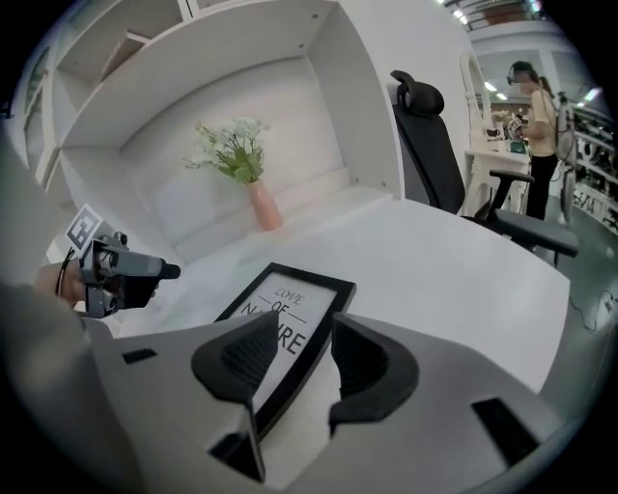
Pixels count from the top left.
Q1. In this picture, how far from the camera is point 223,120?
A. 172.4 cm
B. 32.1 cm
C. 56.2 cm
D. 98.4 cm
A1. B

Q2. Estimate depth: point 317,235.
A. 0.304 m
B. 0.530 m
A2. A

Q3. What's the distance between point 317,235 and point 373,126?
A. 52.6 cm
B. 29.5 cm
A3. B

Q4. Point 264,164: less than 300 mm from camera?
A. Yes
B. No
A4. B

